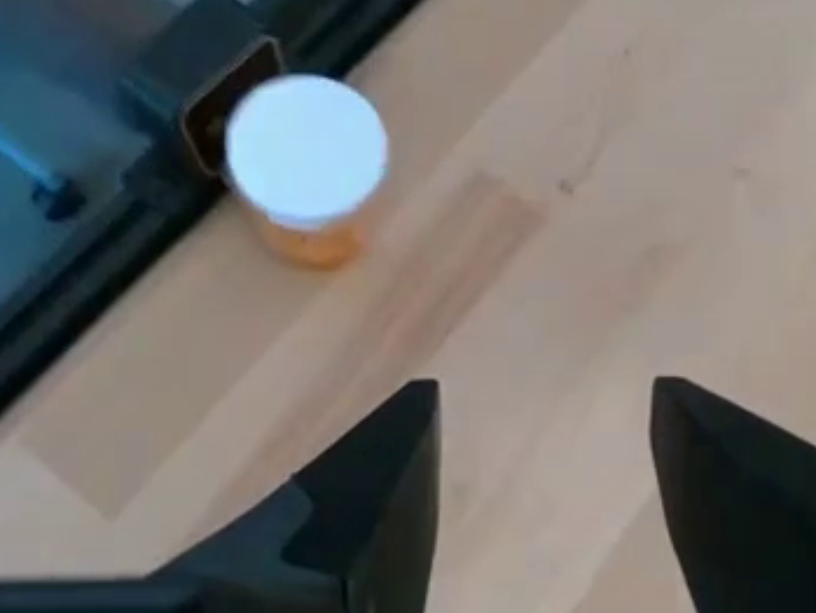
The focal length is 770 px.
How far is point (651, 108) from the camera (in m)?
0.323
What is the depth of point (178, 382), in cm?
26.7
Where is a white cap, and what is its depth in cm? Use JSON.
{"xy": [305, 136], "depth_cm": 22.5}
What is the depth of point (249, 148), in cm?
22.2
